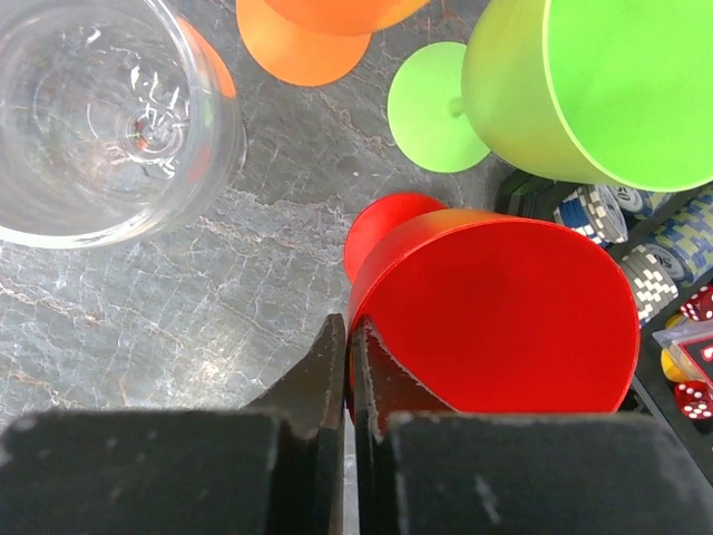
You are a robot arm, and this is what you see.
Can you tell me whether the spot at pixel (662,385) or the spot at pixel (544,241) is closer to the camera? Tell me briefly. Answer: Should be the spot at pixel (544,241).
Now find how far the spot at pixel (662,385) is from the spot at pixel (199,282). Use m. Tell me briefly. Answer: 0.290 m
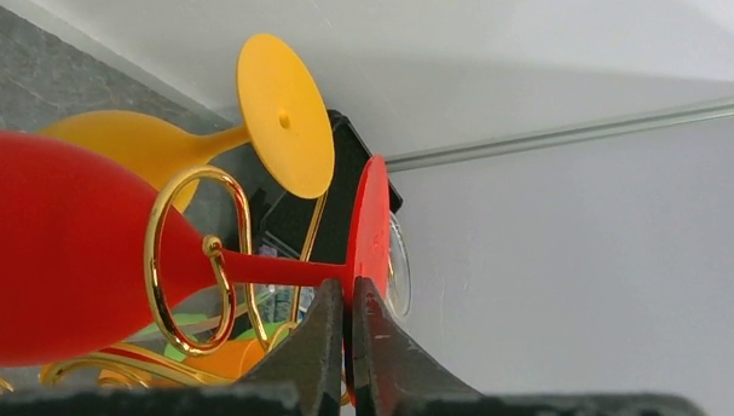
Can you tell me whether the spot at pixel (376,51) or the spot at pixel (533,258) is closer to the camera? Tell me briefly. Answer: Should be the spot at pixel (376,51).
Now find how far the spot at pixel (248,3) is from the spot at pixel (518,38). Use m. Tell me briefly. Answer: 0.341 m
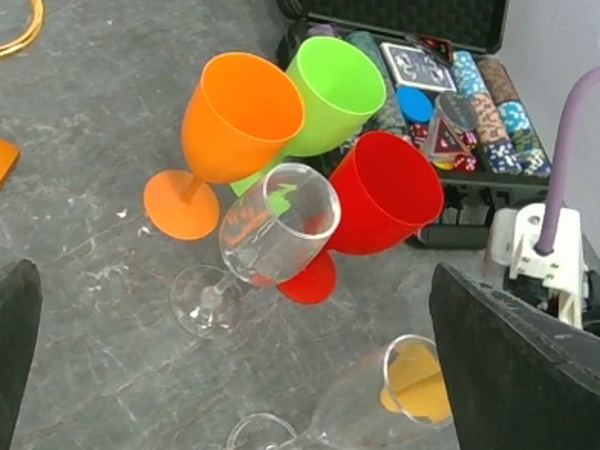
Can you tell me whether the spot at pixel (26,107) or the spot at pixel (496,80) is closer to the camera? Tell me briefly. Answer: Should be the spot at pixel (26,107).
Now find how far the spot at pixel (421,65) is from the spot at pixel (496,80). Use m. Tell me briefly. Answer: 0.116 m
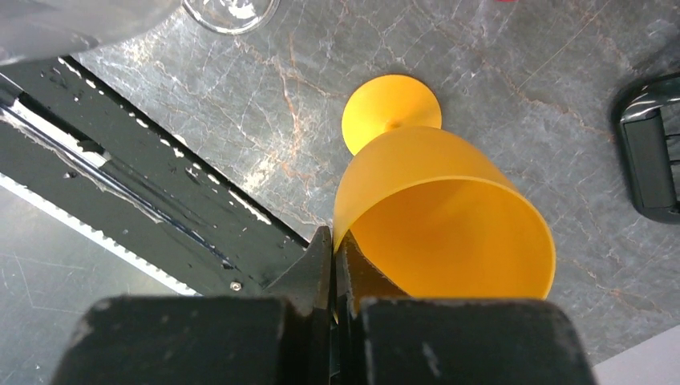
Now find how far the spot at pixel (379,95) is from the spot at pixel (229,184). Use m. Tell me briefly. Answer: 0.142 m
